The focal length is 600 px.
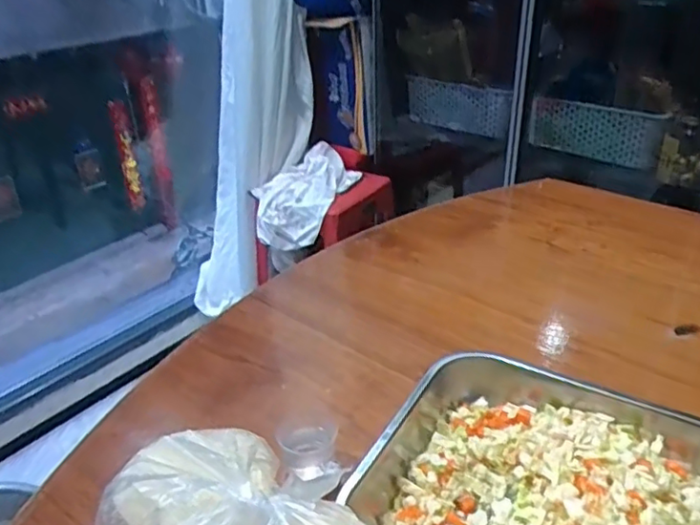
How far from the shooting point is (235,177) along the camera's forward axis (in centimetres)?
177.4

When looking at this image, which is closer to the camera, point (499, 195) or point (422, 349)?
point (422, 349)

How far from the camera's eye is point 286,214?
1.60 m

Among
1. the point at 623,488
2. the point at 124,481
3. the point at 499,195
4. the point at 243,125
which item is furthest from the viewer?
the point at 243,125

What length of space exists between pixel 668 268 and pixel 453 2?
1.58 meters

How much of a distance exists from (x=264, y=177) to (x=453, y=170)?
2.292ft

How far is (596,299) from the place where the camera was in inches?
21.68

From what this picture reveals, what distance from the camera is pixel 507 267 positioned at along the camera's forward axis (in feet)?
1.96

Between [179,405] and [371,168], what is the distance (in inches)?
59.58

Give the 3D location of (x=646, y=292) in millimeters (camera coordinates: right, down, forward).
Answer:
(272, 28, 553)

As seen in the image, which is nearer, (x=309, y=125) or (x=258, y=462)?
(x=258, y=462)

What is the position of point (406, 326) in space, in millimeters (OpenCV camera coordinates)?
(48, 55, 510)

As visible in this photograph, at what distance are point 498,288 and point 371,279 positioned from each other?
12.0cm

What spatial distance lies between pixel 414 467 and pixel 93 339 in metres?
1.47

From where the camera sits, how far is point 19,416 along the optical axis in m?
1.51

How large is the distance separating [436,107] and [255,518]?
175.6cm

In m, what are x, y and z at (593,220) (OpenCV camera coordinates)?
(0.271, -0.046, 0.671)

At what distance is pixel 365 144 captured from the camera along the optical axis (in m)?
1.85

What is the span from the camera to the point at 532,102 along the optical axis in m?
1.52

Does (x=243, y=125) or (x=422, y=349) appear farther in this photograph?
(x=243, y=125)

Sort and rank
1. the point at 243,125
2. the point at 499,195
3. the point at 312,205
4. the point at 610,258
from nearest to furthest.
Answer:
1. the point at 610,258
2. the point at 499,195
3. the point at 312,205
4. the point at 243,125

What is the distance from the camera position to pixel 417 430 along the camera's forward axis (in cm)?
39.8

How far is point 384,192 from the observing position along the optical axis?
1705 mm
